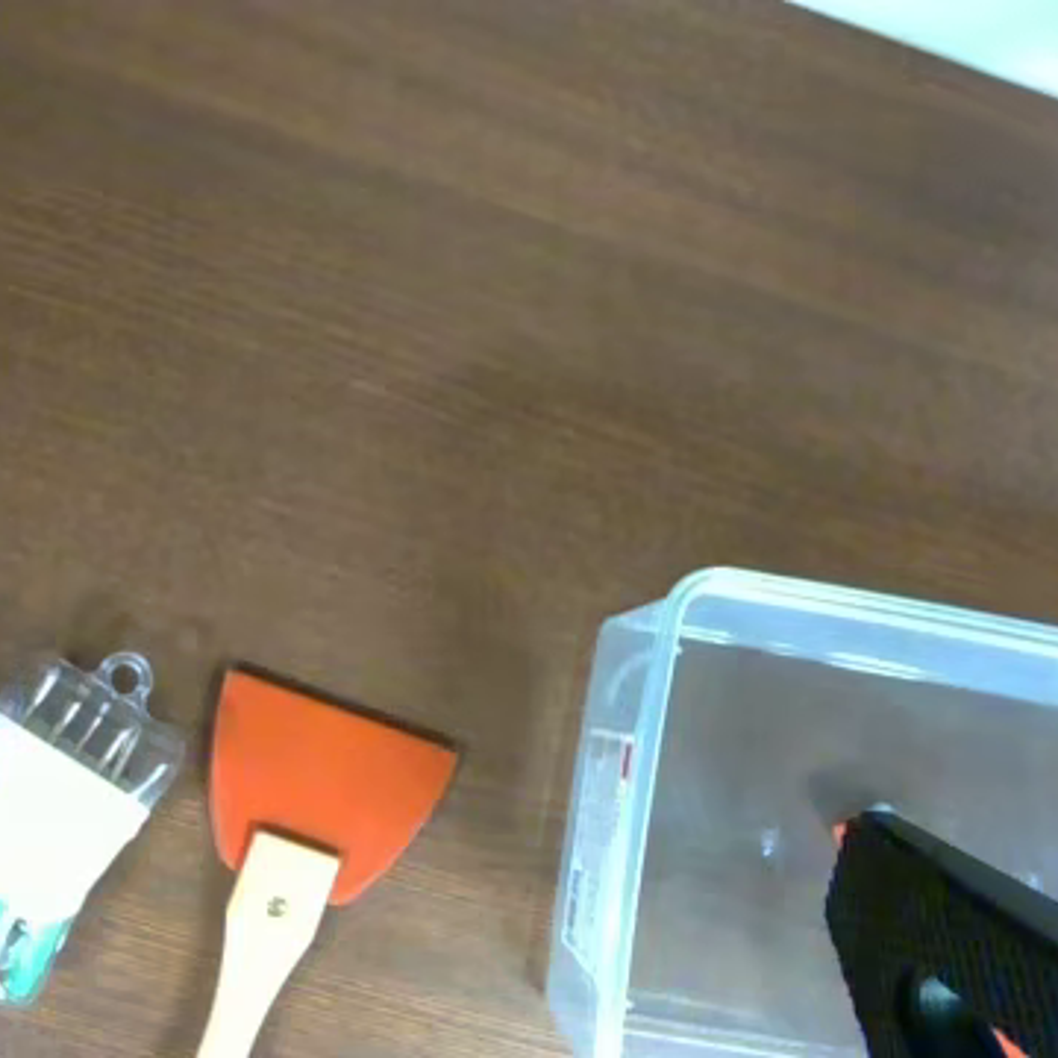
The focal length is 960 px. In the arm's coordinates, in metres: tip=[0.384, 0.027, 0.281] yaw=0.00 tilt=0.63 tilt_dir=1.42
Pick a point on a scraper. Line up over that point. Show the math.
Scraper: pixel (321, 792)
Spot straight below the gripper: (302, 735)
Error right in the image ≈ 0.008 m
Error up in the image ≈ -0.022 m
Image right, in the arm's axes = (cos(yaw), sin(yaw)) = (cos(0.00), sin(0.00)) = (1.000, 0.000)
Image up, in the arm's axes = (-sin(yaw), cos(yaw)) = (0.000, 1.000)
Move = error right · image right + error up · image up = 0.008 · (1.000, 0.000) + (-0.022) · (0.000, 1.000) = (0.008, -0.022) m
Target = tip + move = (0.384, 0.027) + (0.008, -0.022) = (0.392, 0.005) m
Distance to move = √(0.008² + (-0.022)²) = 0.023 m
Lined up before moving (within 0.02 m)? 0.023 ≥ 0.02, so no
